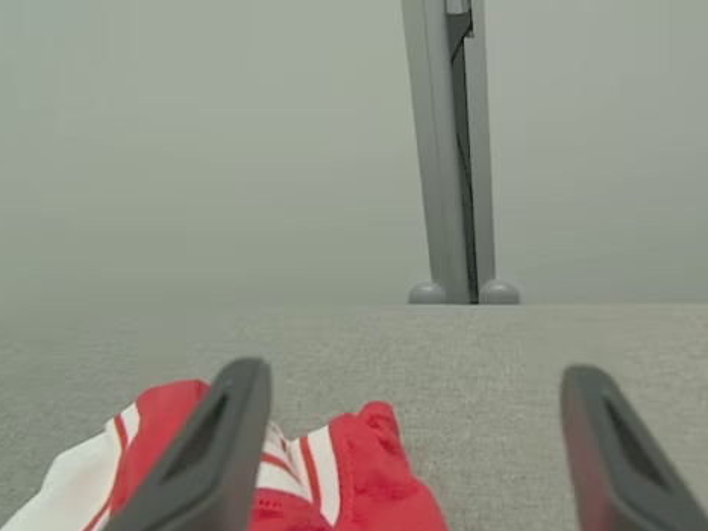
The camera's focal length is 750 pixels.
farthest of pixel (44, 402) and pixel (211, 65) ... pixel (211, 65)
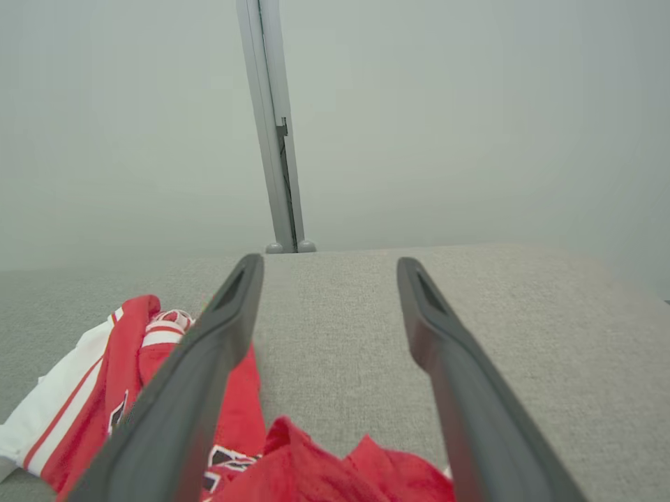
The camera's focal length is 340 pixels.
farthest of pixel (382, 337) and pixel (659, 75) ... pixel (659, 75)
